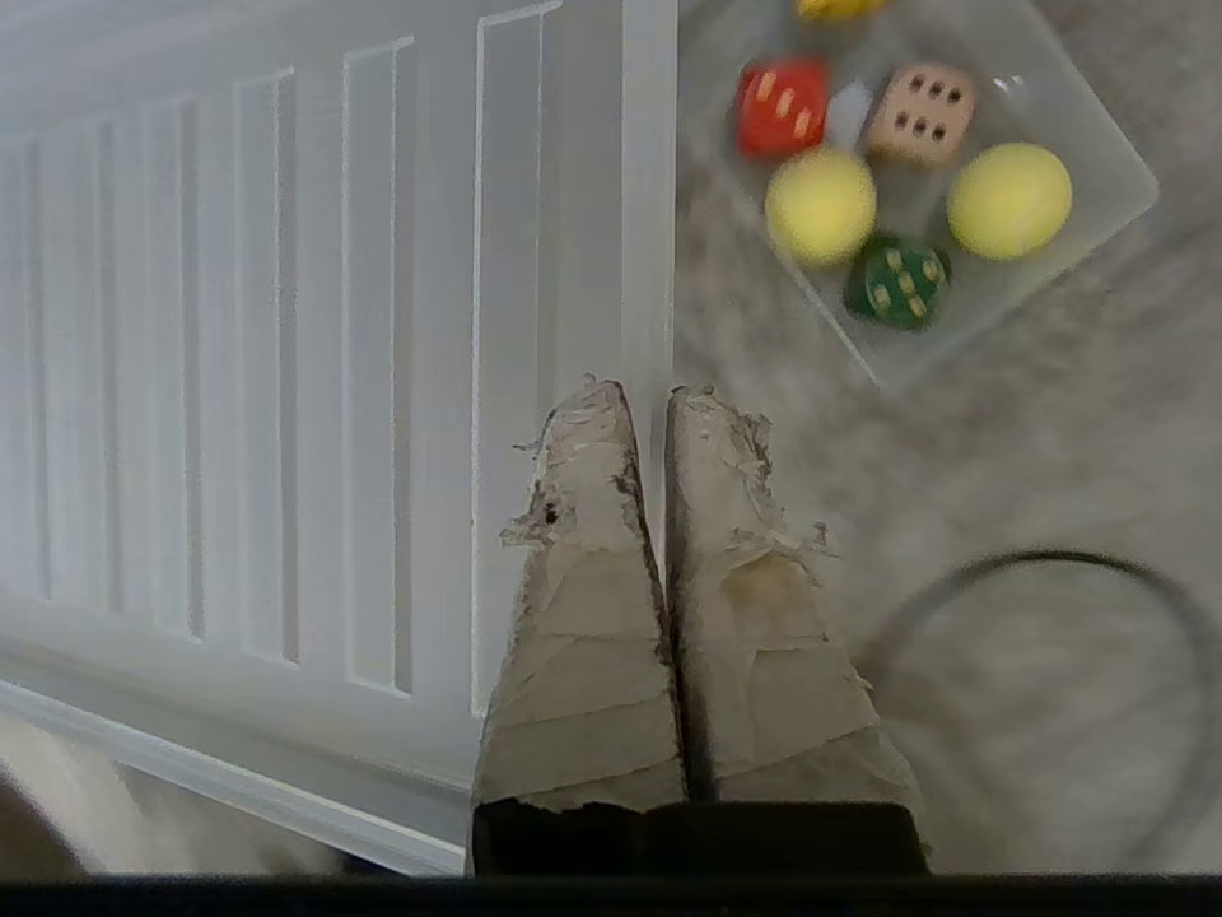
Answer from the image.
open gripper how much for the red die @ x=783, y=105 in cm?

5.2 centimetres

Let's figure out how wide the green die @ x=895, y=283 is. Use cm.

5.6 centimetres

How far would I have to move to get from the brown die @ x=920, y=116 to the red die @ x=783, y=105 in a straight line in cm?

7.9 centimetres

